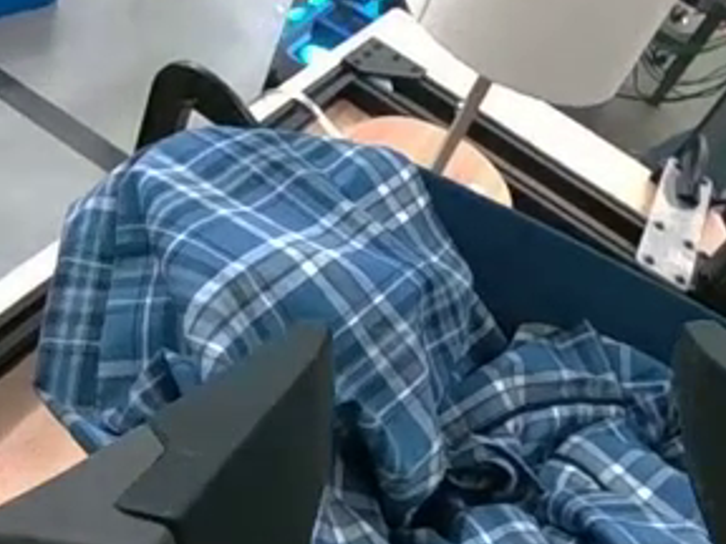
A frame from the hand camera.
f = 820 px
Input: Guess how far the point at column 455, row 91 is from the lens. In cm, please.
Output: 75 centimetres, roughly.
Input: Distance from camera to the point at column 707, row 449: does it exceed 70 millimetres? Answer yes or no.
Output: yes
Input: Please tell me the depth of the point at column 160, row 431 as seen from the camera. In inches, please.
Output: Roughly 3 inches from the viewpoint.
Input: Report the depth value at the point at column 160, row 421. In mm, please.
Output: Roughly 78 millimetres from the viewpoint.
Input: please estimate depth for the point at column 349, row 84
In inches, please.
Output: Maybe 28 inches.
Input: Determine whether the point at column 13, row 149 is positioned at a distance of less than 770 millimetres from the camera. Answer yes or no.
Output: no
